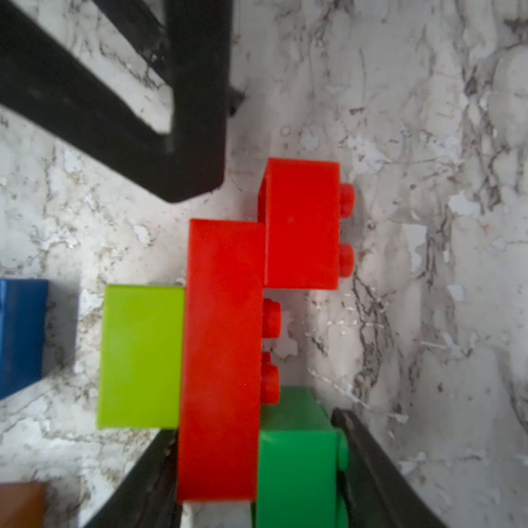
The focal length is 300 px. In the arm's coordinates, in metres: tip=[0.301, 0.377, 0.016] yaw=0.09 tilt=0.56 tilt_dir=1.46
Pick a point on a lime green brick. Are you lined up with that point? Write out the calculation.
Lime green brick: at (142, 310)
Going straight down, the gripper lands at: (256, 431)
Error right in the picture ≈ -0.031 m
Error up in the picture ≈ 0.038 m
Picture right, in the arm's axes = (cos(yaw), sin(yaw)) = (cos(0.09), sin(0.09)) = (0.996, 0.090)
Picture up, in the arm's axes = (-sin(yaw), cos(yaw)) = (-0.090, 0.996)
Move = error right × picture right + error up × picture up = -0.031 × (0.996, 0.090) + 0.038 × (-0.090, 0.996) = (-0.034, 0.035) m
Goal = tip + move = (0.301, 0.377) + (-0.034, 0.035) = (0.267, 0.412) m
Distance to move = √((-0.034)² + 0.035²) = 0.049 m
Lined up (within 0.02 m)? 0.049 ≥ 0.02, so no
